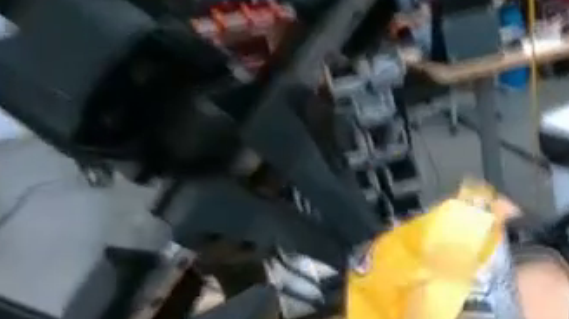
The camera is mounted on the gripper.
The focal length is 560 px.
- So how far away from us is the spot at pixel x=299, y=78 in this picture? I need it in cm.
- Approximately 22.0 cm.
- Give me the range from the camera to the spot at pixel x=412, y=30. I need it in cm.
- Approximately 234.4 cm.
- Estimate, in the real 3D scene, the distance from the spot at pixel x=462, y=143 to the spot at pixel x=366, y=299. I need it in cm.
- Approximately 334.8 cm.
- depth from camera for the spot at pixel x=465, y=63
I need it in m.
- Approximately 2.147 m.
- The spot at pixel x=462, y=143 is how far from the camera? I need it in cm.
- Approximately 332.7 cm.
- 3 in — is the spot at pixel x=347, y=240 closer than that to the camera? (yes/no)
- No.
